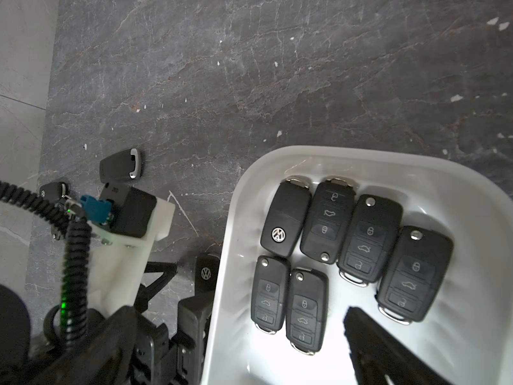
Q1. End effector frame, image vertical: up or down toward the white storage box at (x=446, y=163)? Reply in plain English.
A1. That's a move up.

